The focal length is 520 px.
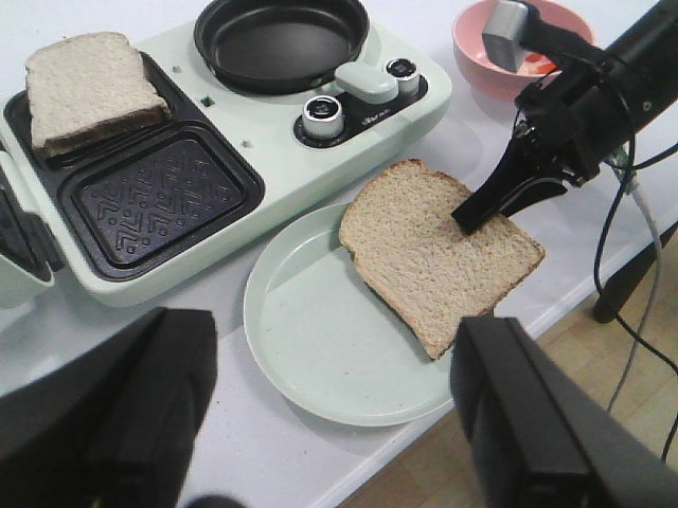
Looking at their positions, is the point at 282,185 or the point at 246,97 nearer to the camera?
the point at 282,185

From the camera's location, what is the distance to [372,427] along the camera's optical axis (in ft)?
1.108

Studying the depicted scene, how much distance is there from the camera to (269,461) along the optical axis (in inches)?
13.37

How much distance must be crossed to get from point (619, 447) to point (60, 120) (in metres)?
0.460

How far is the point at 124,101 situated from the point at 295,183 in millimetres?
166

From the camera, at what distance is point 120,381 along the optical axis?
85 mm

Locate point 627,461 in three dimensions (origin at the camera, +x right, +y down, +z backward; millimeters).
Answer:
(39, 31, -70)

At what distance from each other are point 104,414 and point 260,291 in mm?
323

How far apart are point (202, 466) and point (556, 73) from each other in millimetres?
362

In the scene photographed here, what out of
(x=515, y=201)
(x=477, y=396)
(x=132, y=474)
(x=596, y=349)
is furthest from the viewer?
(x=596, y=349)

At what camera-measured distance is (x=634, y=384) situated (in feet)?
3.919

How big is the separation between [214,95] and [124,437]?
424mm

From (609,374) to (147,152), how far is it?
116.7 cm

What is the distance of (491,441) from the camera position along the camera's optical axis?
0.087 meters

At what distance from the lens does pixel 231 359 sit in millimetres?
381

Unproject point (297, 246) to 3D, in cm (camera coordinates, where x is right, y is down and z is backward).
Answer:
(-3.5, 1.3, -42.7)

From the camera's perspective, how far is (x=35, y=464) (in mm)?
65

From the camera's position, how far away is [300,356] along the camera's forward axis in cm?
37.5

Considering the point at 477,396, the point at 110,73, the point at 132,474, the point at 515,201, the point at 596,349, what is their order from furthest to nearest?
the point at 596,349, the point at 110,73, the point at 515,201, the point at 477,396, the point at 132,474

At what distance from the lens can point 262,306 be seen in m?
0.397

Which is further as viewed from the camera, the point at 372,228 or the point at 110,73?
the point at 110,73

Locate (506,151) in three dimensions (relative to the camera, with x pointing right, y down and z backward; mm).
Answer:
(112, -53, -349)

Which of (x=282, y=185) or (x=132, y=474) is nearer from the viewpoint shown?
(x=132, y=474)
